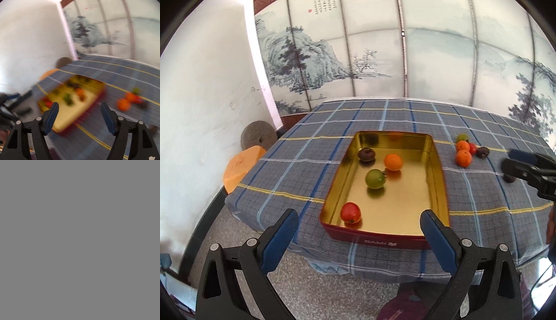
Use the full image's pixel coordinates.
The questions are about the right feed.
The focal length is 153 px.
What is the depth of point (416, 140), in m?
0.327
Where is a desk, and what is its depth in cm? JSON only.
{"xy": [308, 157], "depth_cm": 37.5}
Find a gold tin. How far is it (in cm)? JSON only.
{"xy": [438, 172], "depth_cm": 24.3}
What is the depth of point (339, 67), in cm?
108.5
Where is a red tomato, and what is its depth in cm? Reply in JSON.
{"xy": [350, 213], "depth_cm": 21.7}
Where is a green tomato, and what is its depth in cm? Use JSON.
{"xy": [375, 178], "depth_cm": 25.9}
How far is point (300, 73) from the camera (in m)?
1.176
